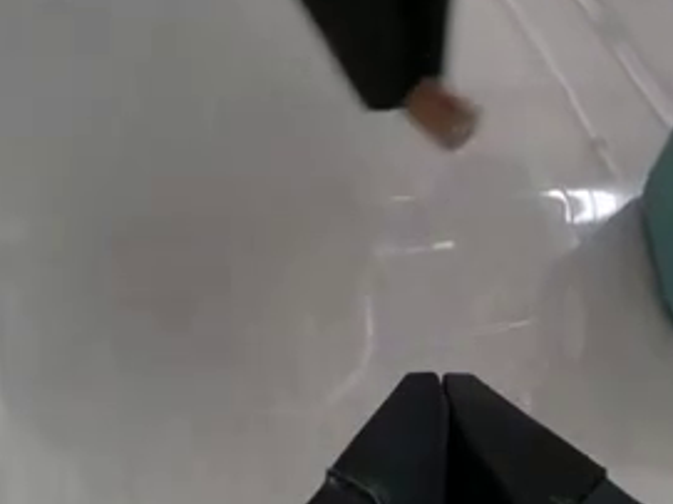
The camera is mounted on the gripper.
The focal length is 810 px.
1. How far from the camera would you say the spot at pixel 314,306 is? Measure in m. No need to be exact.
0.24 meters.
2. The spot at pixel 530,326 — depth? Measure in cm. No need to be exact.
26 centimeters.
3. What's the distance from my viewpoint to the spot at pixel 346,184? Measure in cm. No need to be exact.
27 centimeters.
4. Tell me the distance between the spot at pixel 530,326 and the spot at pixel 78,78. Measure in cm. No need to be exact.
17 centimeters.
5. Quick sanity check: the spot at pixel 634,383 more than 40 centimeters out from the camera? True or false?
False.
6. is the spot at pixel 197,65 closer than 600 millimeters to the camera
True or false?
True.
